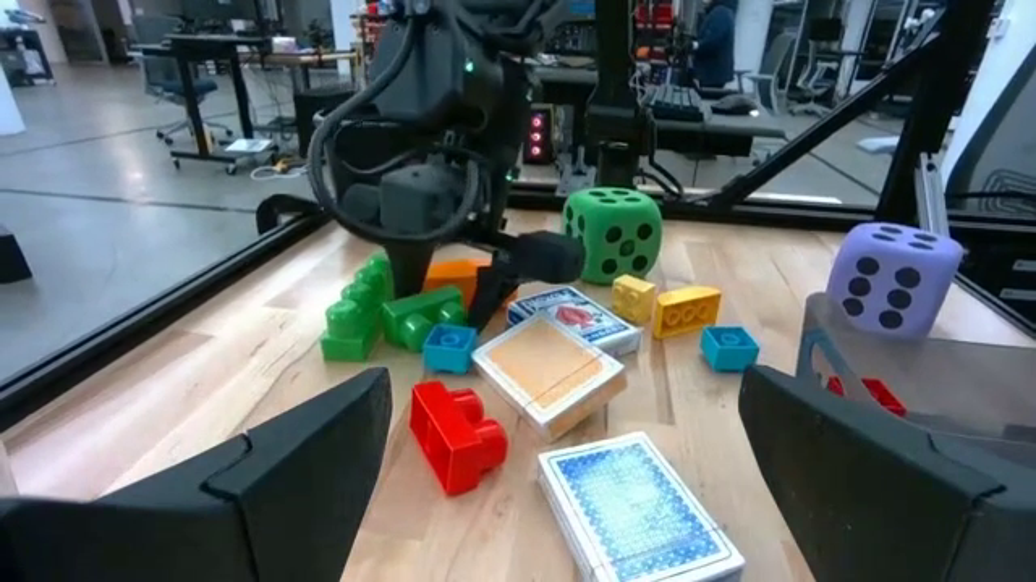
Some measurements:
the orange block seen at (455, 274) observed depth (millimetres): 477
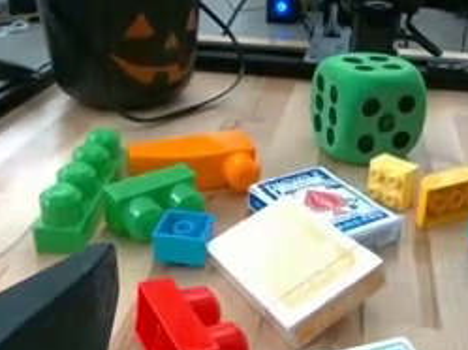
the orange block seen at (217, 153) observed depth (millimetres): 479
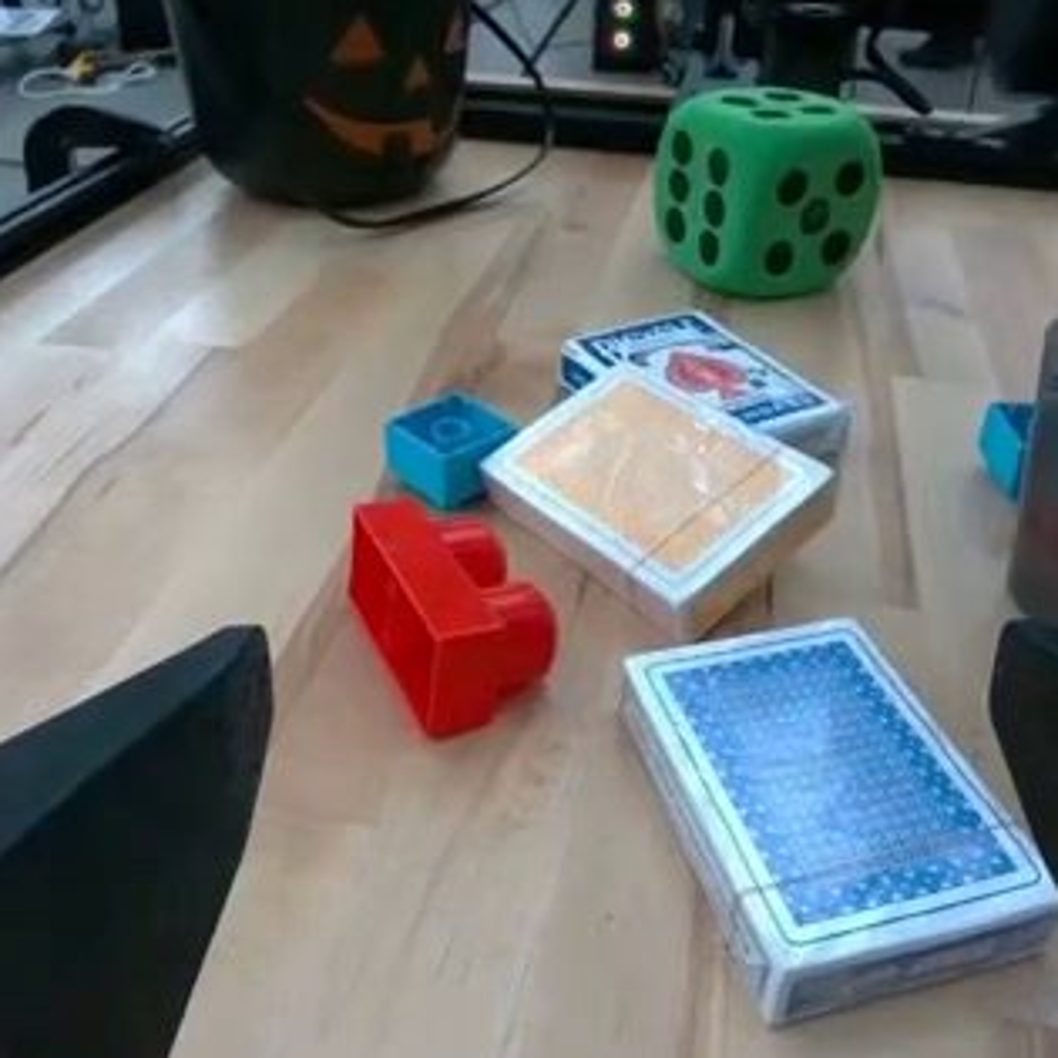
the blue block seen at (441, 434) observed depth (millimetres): 363
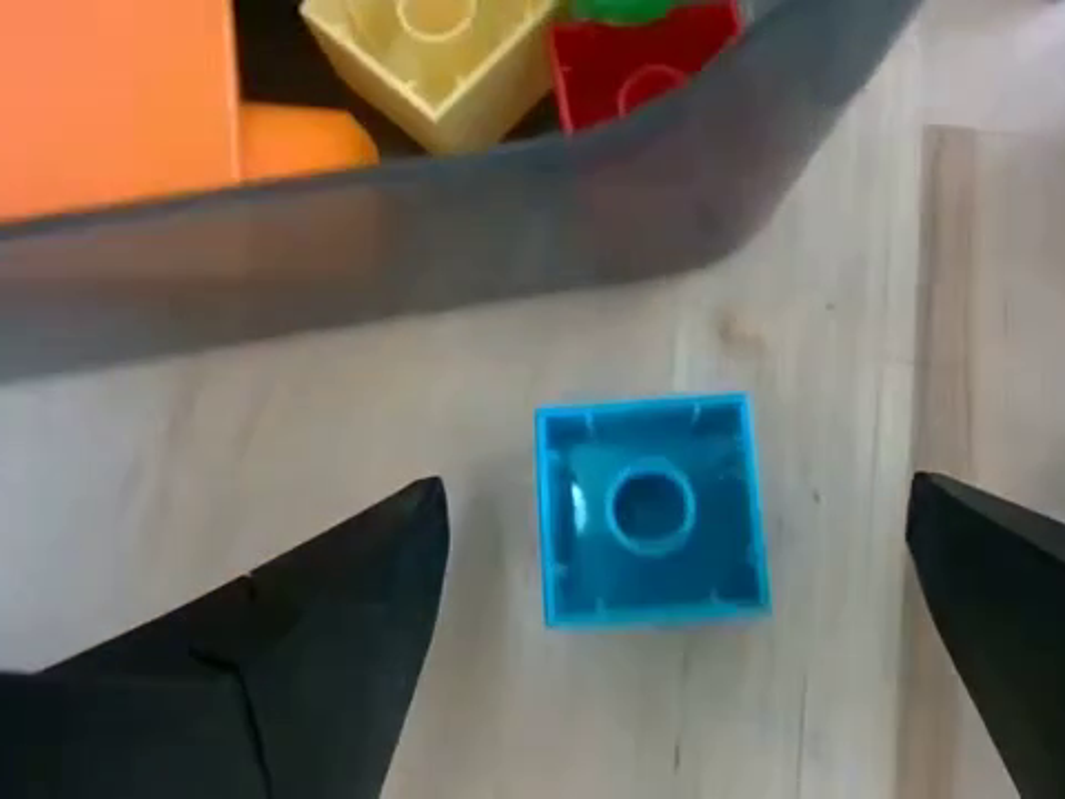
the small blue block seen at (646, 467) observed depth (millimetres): 118
